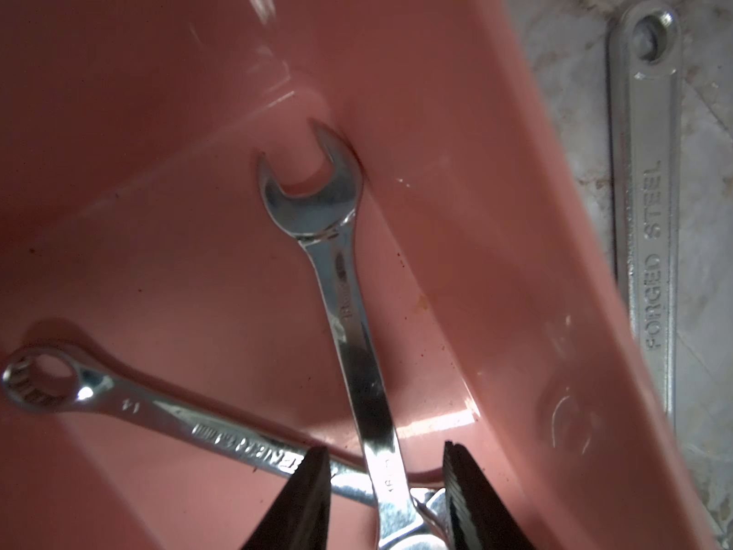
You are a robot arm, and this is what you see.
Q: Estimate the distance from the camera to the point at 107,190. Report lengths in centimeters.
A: 10.8 centimeters
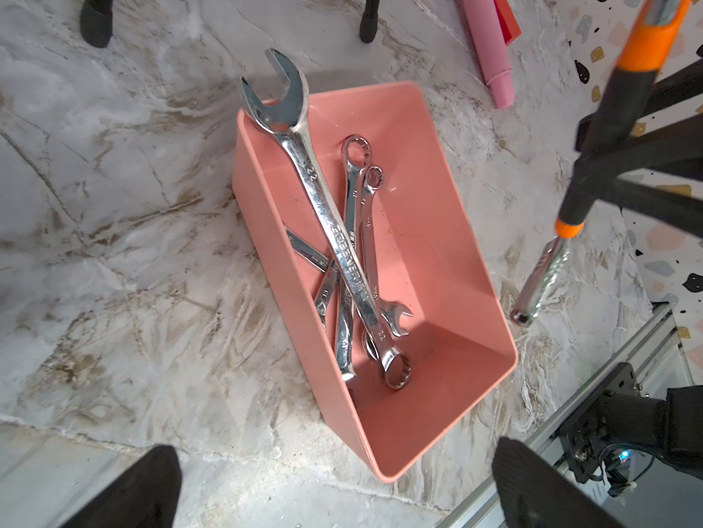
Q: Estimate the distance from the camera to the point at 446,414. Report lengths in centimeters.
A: 23.9 centimeters
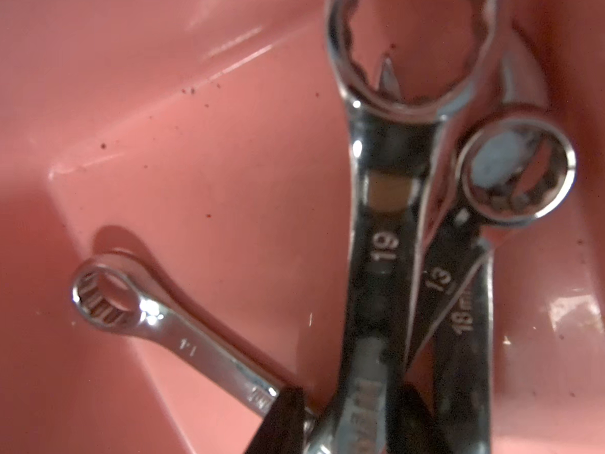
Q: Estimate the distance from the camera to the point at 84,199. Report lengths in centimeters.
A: 10.5 centimeters
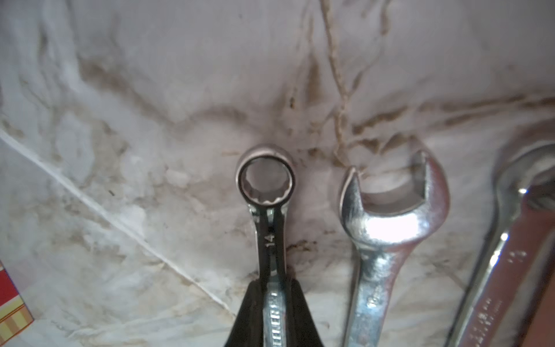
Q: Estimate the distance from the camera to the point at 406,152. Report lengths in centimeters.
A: 6.4 centimeters
